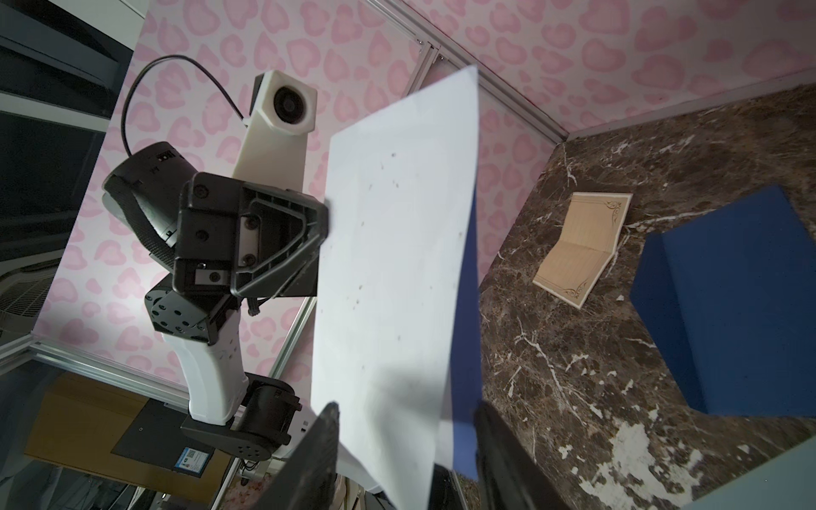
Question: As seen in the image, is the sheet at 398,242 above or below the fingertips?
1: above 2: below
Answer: 1

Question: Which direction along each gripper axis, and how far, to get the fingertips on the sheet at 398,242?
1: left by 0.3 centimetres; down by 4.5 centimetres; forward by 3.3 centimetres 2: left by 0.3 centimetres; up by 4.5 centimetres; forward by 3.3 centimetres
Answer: 2

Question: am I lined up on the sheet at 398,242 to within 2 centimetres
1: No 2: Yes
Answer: 1

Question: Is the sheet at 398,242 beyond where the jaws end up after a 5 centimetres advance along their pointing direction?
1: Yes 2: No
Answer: 2

